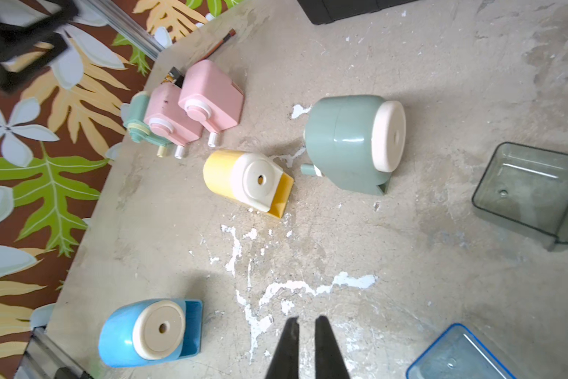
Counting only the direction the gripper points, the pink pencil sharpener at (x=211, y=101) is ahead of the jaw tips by 0.301 m.
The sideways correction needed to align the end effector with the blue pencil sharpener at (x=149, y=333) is 0.147 m left.
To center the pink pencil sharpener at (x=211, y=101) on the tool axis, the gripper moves 0.134 m left and 0.035 m up.
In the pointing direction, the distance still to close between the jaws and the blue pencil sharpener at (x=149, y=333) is 0.088 m.
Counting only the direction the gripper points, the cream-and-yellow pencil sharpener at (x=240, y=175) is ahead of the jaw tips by 0.142 m.
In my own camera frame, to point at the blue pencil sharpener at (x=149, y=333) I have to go down.
